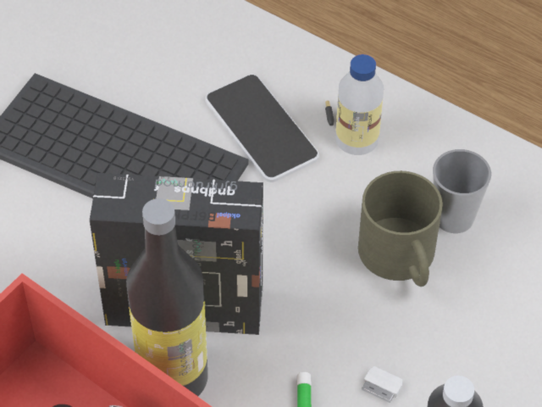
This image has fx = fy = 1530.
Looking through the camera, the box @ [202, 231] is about 5.1 ft away.
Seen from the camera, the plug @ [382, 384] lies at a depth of 5.4 ft.
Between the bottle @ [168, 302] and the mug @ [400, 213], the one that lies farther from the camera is the mug.
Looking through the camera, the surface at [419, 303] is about 5.6 ft away.
